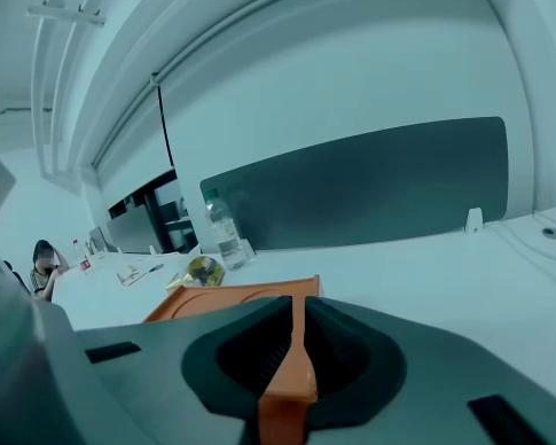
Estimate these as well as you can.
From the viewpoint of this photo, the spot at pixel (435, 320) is 168 mm away.
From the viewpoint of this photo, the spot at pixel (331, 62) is 458 mm away.
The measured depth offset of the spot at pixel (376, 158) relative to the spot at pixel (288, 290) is 87 mm.
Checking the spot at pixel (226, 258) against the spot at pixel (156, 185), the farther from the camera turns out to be the spot at pixel (156, 185).
